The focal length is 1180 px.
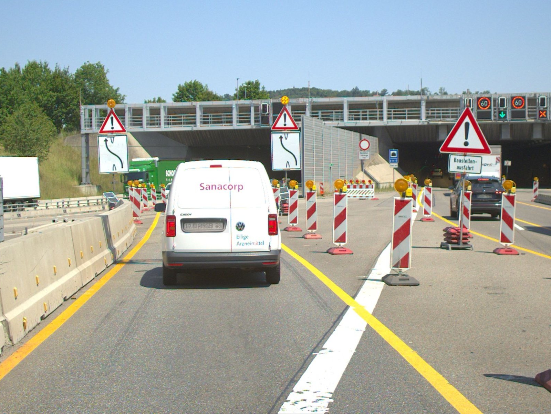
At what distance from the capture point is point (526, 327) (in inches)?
491

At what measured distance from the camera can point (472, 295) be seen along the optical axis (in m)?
15.8

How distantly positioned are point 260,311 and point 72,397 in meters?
5.56

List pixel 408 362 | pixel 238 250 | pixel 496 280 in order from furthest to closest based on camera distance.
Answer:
pixel 496 280, pixel 238 250, pixel 408 362

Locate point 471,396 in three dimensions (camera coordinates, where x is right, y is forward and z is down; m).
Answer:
(1.39, 8.41, 1.34)

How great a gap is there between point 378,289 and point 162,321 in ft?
14.6

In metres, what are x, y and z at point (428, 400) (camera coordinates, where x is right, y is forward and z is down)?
(1.08, 8.33, 1.35)

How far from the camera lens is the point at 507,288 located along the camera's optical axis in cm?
1682

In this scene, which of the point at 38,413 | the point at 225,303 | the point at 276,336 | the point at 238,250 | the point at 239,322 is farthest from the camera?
the point at 238,250

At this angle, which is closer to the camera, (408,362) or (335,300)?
(408,362)

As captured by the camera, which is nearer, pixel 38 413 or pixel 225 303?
pixel 38 413

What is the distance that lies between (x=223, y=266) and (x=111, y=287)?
185 centimetres

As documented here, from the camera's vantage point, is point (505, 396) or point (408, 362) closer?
point (505, 396)

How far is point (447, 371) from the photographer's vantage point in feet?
31.1

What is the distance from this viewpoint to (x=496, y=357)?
10.3m

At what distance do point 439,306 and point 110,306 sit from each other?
402 cm

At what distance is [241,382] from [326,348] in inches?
77.5

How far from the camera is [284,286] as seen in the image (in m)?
17.1

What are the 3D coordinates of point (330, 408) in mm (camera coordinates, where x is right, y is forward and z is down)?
(367, 7976, 1353)

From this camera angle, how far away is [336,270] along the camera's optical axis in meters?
20.0

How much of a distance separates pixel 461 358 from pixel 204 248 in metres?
6.78

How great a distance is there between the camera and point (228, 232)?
16428 millimetres

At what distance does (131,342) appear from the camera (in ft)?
37.3
